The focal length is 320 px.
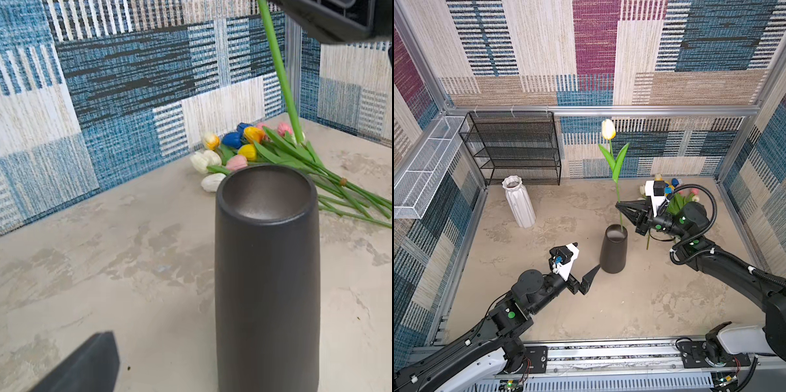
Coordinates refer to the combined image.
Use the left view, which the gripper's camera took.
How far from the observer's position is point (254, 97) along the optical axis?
33.06 inches

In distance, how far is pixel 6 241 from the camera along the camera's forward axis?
588mm

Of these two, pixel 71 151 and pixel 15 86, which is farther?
pixel 71 151

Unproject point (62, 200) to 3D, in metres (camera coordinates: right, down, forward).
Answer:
(-0.235, 0.003, 0.671)

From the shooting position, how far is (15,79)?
56.1 centimetres

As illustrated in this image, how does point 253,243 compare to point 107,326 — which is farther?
point 107,326

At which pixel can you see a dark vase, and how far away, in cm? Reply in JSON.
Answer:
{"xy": [266, 286], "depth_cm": 20.9}

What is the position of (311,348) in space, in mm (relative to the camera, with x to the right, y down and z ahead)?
(93, 113, 253)

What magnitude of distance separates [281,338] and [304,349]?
0.03 metres

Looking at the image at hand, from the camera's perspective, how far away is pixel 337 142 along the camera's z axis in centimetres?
70.7

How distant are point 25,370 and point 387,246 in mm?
464

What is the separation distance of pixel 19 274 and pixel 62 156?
0.20m

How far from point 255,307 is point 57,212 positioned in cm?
53.5

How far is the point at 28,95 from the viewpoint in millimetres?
577

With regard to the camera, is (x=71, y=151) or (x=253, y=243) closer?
(x=253, y=243)

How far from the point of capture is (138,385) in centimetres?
36.0

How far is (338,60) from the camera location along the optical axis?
74.1cm

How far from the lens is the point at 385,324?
0.35 meters
